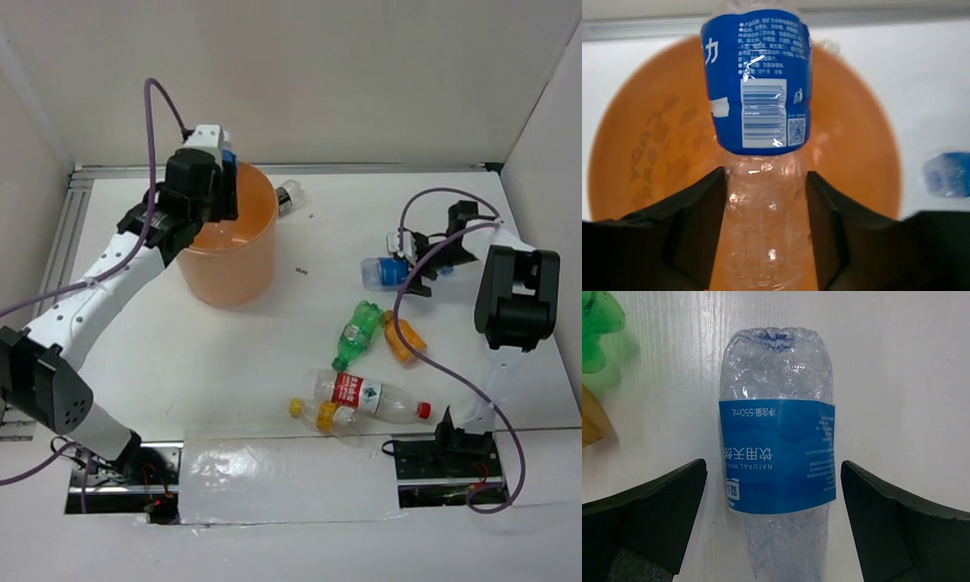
How far is the orange bottle located at (591, 421) from where the fingertips are?
Answer:
~10.1 centimeters
